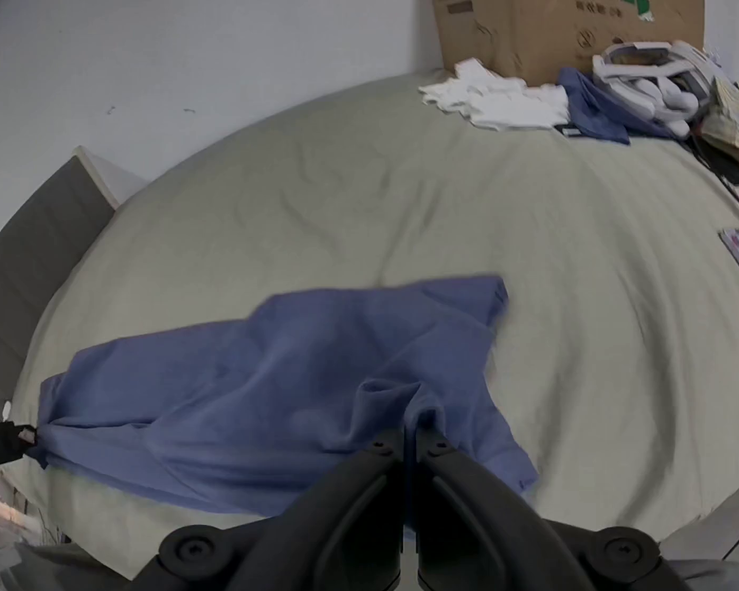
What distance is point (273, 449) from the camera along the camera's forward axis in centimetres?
16.3

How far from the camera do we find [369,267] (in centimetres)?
24.9

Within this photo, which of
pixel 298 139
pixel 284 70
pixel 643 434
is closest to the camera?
pixel 643 434

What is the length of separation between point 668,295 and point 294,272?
314mm

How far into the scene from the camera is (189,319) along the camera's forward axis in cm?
28.2

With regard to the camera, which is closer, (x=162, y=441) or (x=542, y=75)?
(x=162, y=441)

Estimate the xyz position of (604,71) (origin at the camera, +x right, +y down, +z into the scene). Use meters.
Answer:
(0.336, -0.348, 0.273)

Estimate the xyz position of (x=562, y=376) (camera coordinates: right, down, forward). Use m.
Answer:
(0.110, 0.047, 0.145)

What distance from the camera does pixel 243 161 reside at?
1.939 ft

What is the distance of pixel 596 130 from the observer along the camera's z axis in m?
0.30

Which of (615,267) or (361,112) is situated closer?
(615,267)

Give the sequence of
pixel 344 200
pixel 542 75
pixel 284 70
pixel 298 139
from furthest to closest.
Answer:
pixel 284 70
pixel 298 139
pixel 542 75
pixel 344 200

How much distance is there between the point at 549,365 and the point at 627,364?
0.05 meters

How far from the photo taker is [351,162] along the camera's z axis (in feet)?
1.31

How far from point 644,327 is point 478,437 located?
5.37 inches

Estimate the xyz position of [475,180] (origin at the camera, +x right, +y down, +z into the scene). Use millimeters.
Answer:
(109, -123, 291)

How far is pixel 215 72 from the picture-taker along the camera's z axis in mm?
799

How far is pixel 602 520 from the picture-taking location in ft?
0.29

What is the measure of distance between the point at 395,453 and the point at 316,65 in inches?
44.89

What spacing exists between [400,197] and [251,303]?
0.18 metres

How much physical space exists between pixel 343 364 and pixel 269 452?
7.3 centimetres

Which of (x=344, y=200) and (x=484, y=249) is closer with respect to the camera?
(x=484, y=249)

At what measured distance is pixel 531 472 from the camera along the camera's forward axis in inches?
4.64
